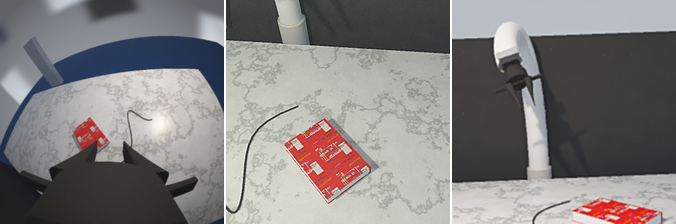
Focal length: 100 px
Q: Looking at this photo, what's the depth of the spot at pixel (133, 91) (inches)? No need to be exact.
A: Approx. 22 inches
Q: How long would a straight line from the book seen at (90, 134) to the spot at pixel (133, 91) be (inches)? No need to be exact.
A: Approx. 13 inches
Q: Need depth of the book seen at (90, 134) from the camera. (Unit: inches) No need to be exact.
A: Approx. 17 inches
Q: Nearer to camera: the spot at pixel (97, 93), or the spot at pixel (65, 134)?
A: The spot at pixel (65, 134)
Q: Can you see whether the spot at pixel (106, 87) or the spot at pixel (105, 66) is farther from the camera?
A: The spot at pixel (105, 66)
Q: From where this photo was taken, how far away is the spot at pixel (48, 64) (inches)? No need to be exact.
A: Approx. 79 inches
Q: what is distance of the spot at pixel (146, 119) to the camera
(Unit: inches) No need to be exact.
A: Approx. 17 inches
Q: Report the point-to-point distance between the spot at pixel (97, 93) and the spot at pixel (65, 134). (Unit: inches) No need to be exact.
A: Approx. 13 inches
